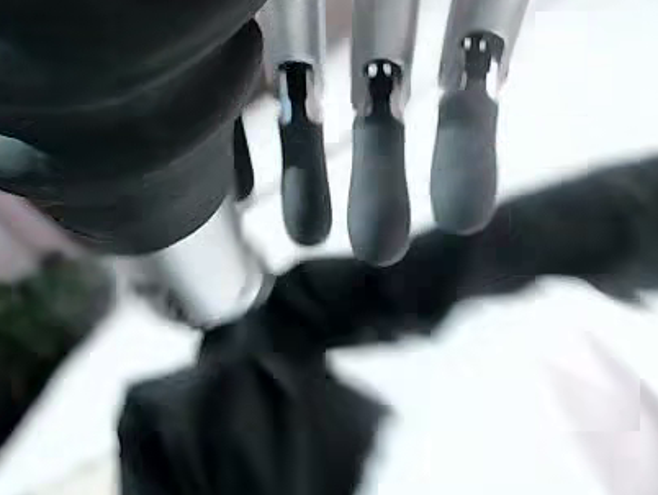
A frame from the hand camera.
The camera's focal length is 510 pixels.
What's the depth of the spot at (519,446) in this frame?
a: 8.6 inches
b: 5.9 inches
a
What's the z-distance of the spot at (74,41) from the camera?
a: 1.4 inches
b: 2.1 inches
b
Check if the spot at (640,253) is closer to camera than the spot at (164,99).
a: Yes
b: No
b
Which of the two, the spot at (135,108) or the spot at (197,186), is further from the camera?
a: the spot at (197,186)
b: the spot at (135,108)
a
depth of the spot at (385,343)
a: 3.3 inches
b: 1.7 inches
c: 6.3 inches
d: 12.0 inches
d
